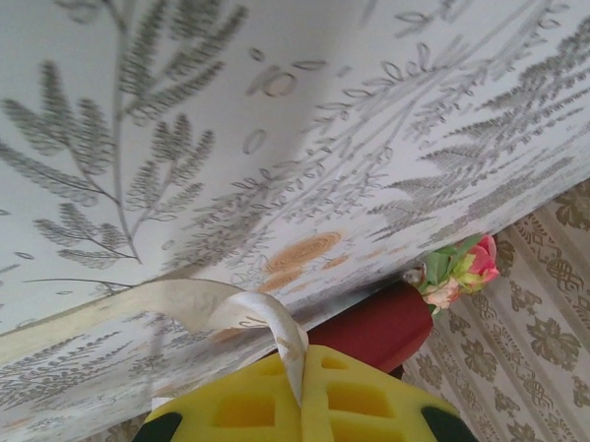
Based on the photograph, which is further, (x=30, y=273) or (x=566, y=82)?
(x=566, y=82)

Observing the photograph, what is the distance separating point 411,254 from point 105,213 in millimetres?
305

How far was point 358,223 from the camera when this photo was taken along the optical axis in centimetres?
18.3

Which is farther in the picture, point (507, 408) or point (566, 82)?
point (507, 408)

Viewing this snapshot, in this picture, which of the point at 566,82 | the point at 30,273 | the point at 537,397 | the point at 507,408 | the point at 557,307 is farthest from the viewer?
the point at 507,408

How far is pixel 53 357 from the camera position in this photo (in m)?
0.166

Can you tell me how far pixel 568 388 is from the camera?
1.620 feet

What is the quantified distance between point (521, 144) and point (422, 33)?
131mm

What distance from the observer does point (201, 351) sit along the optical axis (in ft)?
1.081

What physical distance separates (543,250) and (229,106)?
0.522 metres

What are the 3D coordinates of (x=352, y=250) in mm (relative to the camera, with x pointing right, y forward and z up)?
(34, 229, -18)

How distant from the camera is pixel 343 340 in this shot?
0.363 metres

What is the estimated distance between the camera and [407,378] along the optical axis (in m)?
0.803

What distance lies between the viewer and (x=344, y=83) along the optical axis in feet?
0.264

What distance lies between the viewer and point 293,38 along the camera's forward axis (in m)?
0.064

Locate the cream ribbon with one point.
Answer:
[222, 304]

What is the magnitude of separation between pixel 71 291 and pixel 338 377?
3.39 inches

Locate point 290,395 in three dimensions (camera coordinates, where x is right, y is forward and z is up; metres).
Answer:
(-0.001, 0.069, -0.032)
